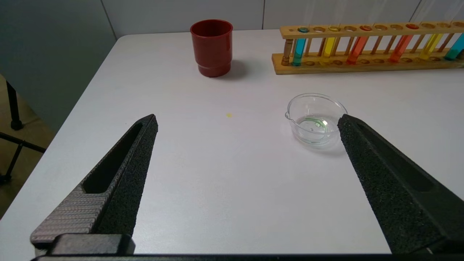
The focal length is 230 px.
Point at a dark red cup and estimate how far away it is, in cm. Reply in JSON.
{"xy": [215, 60], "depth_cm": 45.6}
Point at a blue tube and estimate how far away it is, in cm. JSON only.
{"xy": [302, 41], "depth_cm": 44.3}
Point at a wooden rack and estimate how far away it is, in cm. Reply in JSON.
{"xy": [372, 62], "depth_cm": 48.4}
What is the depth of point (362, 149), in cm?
10.1
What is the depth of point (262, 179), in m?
0.32
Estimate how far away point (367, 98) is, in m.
0.42
